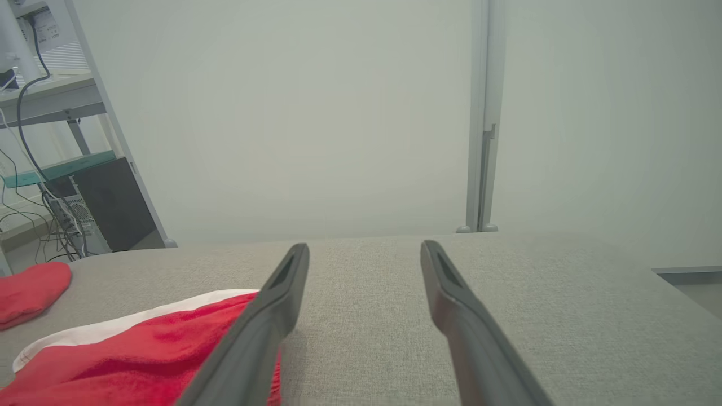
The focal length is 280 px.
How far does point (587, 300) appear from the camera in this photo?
0.992 feet

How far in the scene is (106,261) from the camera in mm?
546

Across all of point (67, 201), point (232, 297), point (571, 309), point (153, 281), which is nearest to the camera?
point (232, 297)

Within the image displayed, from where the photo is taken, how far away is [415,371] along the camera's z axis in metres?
0.24

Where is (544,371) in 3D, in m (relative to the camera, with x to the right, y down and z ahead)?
(0.156, 0.123, 0.231)

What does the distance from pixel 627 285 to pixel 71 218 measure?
171.2cm

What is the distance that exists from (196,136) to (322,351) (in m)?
0.75

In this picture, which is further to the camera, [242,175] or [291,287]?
[242,175]

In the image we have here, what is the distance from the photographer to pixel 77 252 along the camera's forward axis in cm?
114.6

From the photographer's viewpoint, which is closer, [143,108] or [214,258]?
[214,258]

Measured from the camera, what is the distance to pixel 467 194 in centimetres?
73.8

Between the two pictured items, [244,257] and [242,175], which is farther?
[242,175]

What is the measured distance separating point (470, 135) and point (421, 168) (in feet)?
0.47

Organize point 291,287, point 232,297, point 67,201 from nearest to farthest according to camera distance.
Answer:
point 291,287
point 232,297
point 67,201

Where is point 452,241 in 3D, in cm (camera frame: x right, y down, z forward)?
(15.0, 2.4, 45.3)

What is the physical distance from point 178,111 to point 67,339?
0.66 m

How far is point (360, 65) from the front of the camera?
0.65 metres

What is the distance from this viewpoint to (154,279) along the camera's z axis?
44.4cm

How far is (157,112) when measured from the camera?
743 millimetres

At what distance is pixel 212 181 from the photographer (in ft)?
2.66

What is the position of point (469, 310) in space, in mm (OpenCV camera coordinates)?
(30, 23, 76)

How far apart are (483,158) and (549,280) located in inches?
17.39

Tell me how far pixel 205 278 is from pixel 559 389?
1.472ft
